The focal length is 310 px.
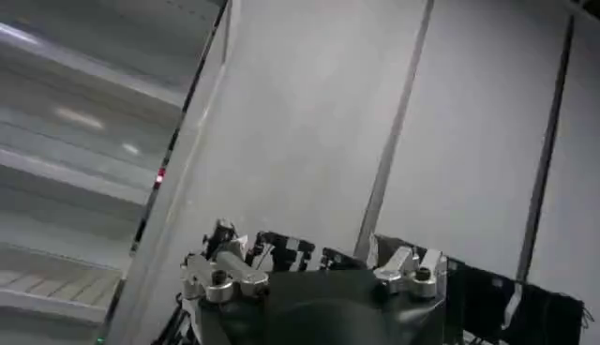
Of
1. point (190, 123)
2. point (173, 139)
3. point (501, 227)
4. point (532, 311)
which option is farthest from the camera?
point (501, 227)

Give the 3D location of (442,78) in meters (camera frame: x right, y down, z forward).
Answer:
(0.899, -0.647, 1.996)

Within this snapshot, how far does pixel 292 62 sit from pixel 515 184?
5.660 ft

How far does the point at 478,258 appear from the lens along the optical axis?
204.6 centimetres

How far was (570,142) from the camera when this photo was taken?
224.8cm

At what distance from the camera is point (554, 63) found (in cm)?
223.9

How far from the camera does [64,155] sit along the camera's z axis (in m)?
1.25

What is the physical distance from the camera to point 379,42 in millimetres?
1882

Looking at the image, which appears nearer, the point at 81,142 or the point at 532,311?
the point at 81,142

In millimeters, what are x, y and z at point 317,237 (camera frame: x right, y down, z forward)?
(76, 335, 1764)

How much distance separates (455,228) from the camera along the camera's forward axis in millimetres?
2007

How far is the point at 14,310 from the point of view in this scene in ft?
3.73

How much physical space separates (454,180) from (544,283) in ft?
3.32

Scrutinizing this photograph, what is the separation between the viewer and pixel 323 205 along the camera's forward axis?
177.7cm

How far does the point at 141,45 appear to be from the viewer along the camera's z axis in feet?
4.55

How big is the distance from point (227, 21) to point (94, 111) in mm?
694

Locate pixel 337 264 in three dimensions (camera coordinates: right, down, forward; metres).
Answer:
(0.140, 0.365, 1.314)

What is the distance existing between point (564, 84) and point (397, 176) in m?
1.54

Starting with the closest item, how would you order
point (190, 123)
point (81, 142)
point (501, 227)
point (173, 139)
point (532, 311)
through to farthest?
point (173, 139)
point (190, 123)
point (81, 142)
point (532, 311)
point (501, 227)

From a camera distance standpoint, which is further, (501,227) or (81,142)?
(501,227)

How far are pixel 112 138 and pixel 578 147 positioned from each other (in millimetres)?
3002

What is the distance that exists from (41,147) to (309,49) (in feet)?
4.44

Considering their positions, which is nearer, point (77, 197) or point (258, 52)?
point (77, 197)
